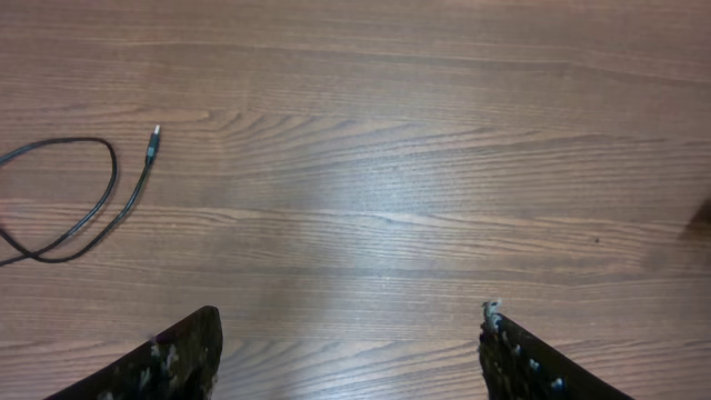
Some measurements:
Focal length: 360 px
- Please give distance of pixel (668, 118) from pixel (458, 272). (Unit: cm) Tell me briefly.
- Just about 38.7 centimeters.
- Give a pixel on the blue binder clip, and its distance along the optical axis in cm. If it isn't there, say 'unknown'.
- unknown
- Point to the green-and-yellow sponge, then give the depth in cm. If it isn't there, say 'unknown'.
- unknown
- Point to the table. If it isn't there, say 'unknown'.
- (388, 167)
